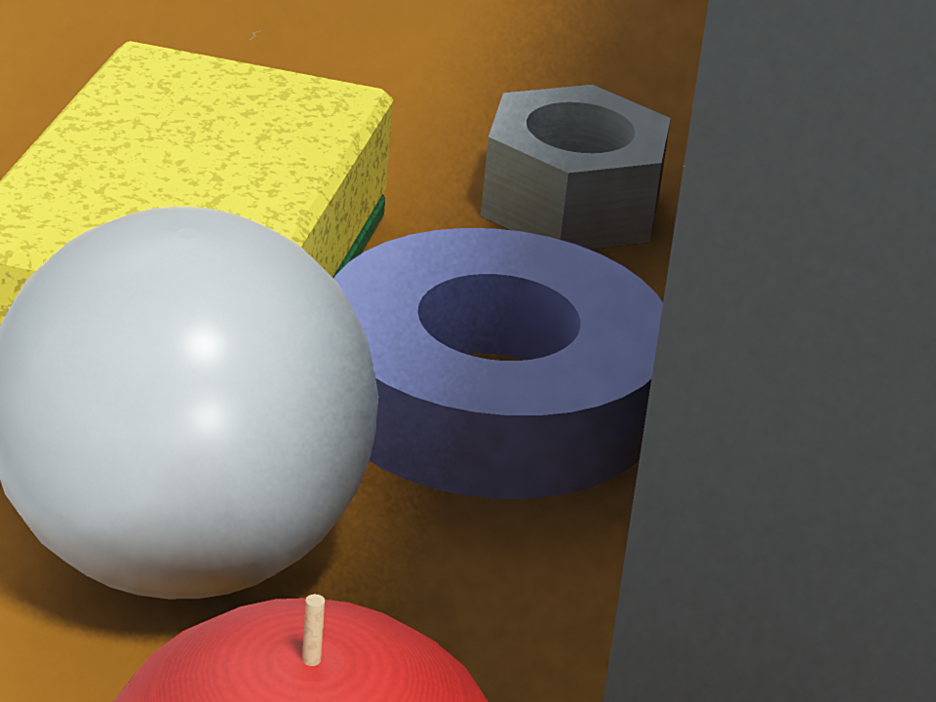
Prompt: For the nut at pixel [575, 182] and the ball at pixel [183, 403], whose distance to the camera is larger?
Response: The nut.

Prompt: Estimate the real-world distance between the nut at pixel [575, 182] and the ball at pixel [183, 403].
Response: Approximately 0.166 meters.

Prompt: What's the camera depth reading for pixel [362, 468]?
Response: Approximately 0.410 meters.

